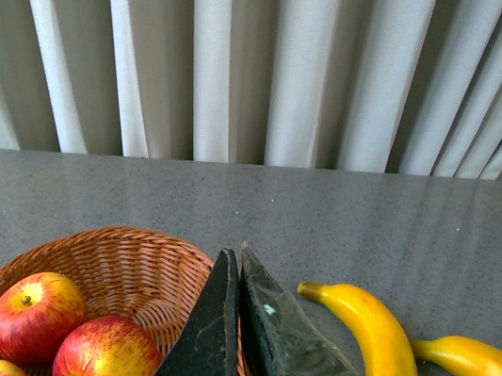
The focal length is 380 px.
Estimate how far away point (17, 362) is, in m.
0.292
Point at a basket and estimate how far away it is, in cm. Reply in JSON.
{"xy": [145, 276], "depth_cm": 40.1}
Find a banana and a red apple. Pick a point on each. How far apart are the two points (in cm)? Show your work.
Banana: at (474, 361), depth ~ 32.3 cm
Red apple: at (42, 307), depth ~ 29.6 cm
Gap in the image plane ~ 36.7 cm
Depth gap = 32.3 - 29.6 = 2.7 cm
Straight-line distance = sqrt(gap in the image plane**2 + depth gap**2) = sqrt(36.7**2 + 2.7**2) = 36.8 cm
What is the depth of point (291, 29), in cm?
56.0
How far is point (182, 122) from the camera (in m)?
0.700
